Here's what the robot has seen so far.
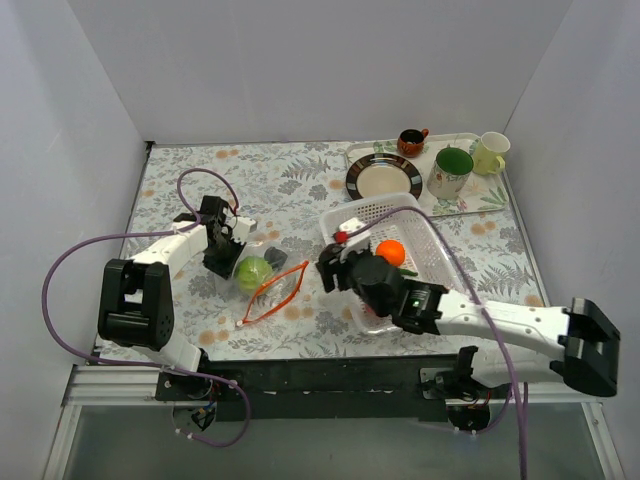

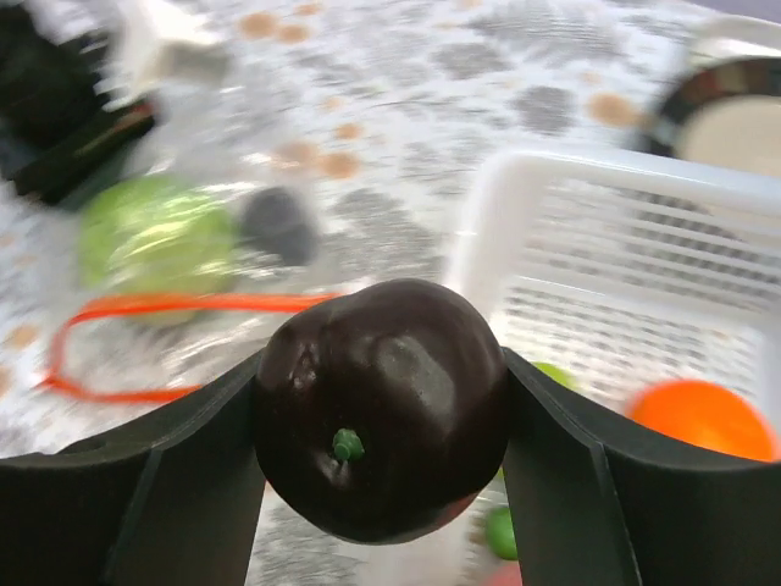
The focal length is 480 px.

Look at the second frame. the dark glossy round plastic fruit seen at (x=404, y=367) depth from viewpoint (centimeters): 10.1
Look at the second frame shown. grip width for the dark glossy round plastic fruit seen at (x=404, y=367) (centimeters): 6.2
